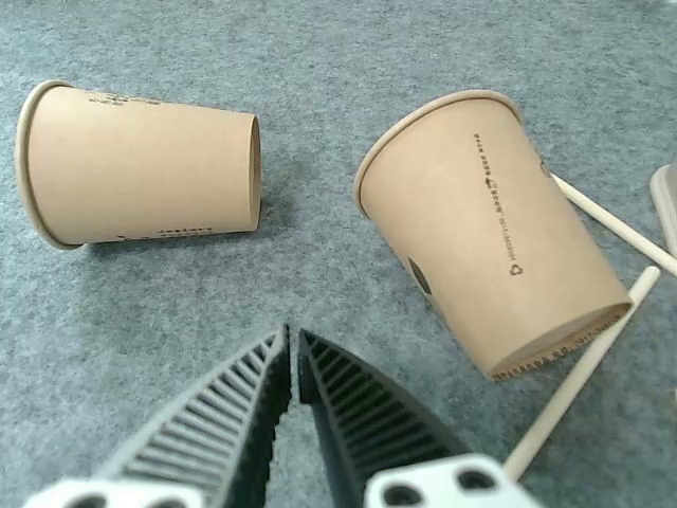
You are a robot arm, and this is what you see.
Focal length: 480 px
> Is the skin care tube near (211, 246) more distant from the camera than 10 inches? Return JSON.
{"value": null}
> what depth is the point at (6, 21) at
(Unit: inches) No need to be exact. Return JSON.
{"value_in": 14}
